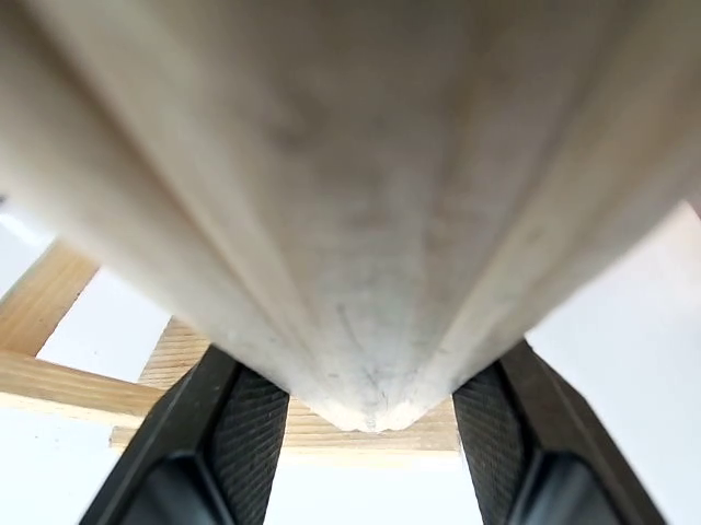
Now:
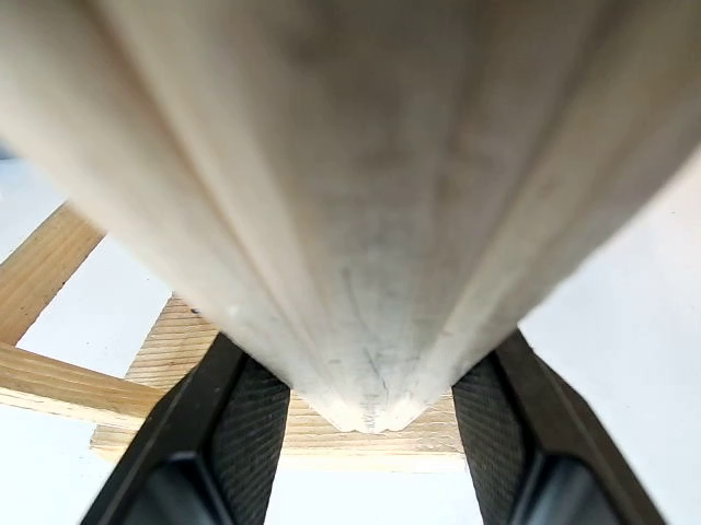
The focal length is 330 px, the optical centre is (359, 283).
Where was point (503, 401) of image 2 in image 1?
on the gripper
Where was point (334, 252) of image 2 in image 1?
moved
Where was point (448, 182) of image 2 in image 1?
moved
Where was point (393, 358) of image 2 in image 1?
moved
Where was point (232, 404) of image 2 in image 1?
on the gripper
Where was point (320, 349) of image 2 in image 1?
moved
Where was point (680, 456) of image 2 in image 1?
[663, 475]
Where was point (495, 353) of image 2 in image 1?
on the gripper
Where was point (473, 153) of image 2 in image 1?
moved
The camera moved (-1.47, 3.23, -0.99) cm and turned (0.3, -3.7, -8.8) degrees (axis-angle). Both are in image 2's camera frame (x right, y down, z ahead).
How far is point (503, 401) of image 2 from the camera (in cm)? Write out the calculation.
In image 1: it moves with the camera, so can't triangulate
Depth by eye ≈ 6.0 cm
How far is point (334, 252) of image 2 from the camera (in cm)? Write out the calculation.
In image 1: it moved, so can't triangulate
Depth by eye ≈ 4.4 cm
